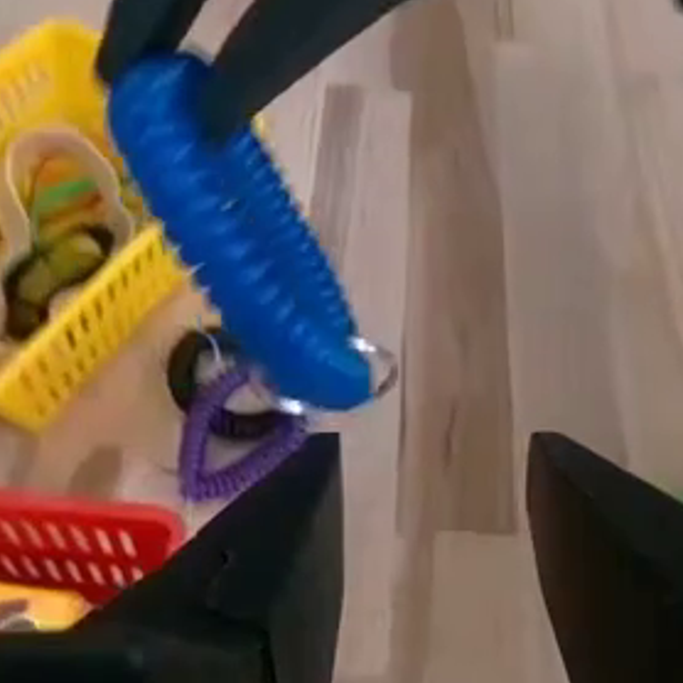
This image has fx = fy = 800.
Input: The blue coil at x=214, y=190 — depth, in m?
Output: 0.099 metres
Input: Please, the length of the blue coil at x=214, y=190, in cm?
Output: 5.3 centimetres
